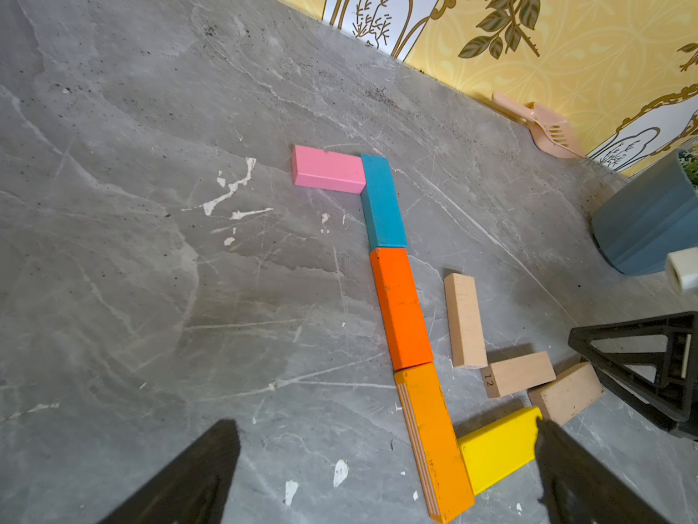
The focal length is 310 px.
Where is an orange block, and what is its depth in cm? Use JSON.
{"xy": [449, 497], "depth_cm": 19.3}
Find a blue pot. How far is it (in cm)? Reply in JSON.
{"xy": [655, 219], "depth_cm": 37.3}
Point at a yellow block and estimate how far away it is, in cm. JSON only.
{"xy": [498, 448], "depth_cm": 22.2}
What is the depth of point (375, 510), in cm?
18.4
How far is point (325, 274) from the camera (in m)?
0.232
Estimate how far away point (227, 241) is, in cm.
20.8
